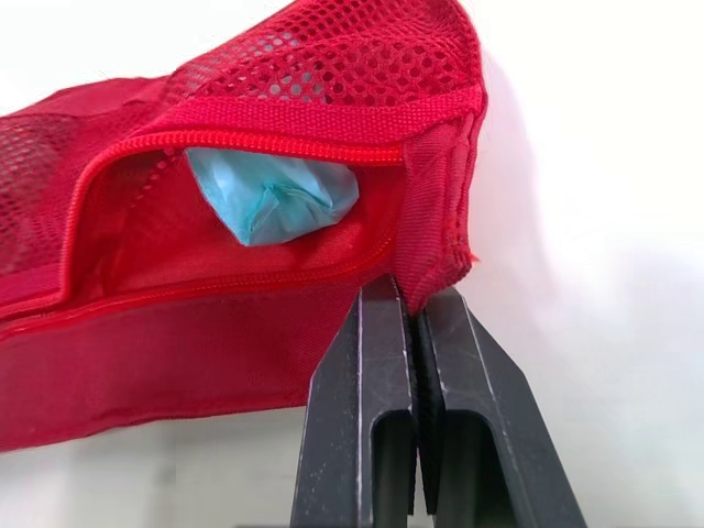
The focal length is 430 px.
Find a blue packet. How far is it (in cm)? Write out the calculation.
Pixel: (274, 195)
Opposite edges: (203, 193), (348, 211)
Size in the image = √((348 − 203)² + (211 − 193)²) = 146 px
Real size ≈ 3.9 cm
Depth = focal length × real size ÷ size in the image = 430 × 3.9 ÷ 146 = 11.5 cm
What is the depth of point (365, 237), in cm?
11.6
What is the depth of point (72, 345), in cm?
12.2
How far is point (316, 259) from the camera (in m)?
0.119
